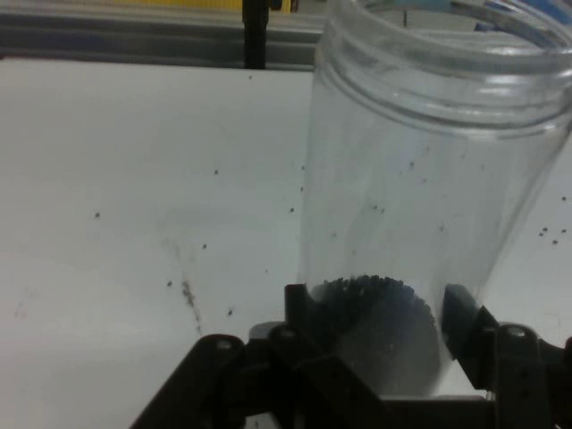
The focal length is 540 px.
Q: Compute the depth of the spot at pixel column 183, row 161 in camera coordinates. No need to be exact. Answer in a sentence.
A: The spot at pixel column 183, row 161 appears at a camera distance of 16 in.
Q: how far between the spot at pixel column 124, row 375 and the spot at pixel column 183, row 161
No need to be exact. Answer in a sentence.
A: Measured in 3D, the distance from the spot at pixel column 124, row 375 to the spot at pixel column 183, row 161 is 7 in.
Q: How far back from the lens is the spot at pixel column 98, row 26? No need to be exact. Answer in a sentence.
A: In camera coordinates, the spot at pixel column 98, row 26 has a depth of 27 in.
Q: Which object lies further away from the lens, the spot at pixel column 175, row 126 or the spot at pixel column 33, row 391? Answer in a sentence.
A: For the spot at pixel column 175, row 126 versus the spot at pixel column 33, row 391, the deeper object is the spot at pixel column 175, row 126.
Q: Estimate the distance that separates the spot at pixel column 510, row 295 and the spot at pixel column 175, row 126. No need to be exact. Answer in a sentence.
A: The Euclidean distance from the spot at pixel column 510, row 295 to the spot at pixel column 175, row 126 measures 11 in.
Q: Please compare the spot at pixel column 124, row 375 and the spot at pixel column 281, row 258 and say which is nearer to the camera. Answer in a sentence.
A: In the comparison between the spot at pixel column 124, row 375 and the spot at pixel column 281, row 258, the closer to the camera is the spot at pixel column 124, row 375.
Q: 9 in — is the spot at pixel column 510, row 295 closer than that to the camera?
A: Nope
